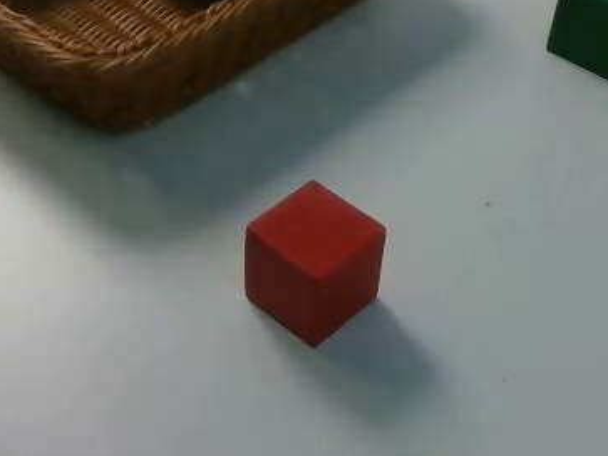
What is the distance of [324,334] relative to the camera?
497mm

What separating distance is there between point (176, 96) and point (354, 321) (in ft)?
0.630

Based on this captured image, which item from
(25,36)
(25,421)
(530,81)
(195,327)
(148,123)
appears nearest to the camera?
(25,421)

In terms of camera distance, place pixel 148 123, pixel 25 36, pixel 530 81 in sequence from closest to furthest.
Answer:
pixel 25 36 → pixel 148 123 → pixel 530 81

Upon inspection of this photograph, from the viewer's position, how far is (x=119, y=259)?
535 mm

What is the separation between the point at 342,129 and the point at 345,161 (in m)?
0.029

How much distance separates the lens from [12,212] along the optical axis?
558 millimetres

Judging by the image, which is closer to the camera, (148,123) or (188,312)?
(188,312)

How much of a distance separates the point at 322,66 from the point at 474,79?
0.319 ft

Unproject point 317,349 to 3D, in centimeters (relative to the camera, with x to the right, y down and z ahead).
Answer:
(0.7, 6.0, 49.7)

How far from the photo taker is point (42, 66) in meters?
0.556

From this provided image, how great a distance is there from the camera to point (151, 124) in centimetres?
61.6

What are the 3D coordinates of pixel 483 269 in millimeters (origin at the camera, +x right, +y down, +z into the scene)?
(94, 22, 543)

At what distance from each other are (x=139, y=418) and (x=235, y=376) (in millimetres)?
50

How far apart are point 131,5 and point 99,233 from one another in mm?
208

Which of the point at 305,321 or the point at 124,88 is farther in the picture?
the point at 124,88

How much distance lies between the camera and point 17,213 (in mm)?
557

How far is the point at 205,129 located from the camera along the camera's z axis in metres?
0.615

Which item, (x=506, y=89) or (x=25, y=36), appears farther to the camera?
(x=506, y=89)

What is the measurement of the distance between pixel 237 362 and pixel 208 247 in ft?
0.264

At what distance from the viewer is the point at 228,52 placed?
2.051ft

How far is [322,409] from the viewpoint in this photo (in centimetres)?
47.1

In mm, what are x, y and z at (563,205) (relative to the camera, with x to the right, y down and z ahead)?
(145, -12, 581)
